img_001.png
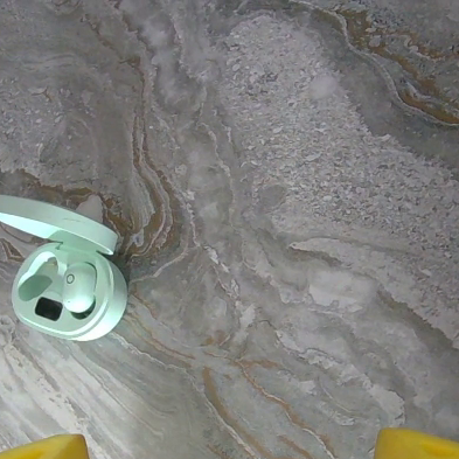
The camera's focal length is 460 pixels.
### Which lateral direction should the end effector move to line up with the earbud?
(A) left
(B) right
A

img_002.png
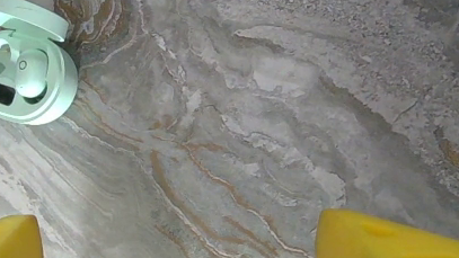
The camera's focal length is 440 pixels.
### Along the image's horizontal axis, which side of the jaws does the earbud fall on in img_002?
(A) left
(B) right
A

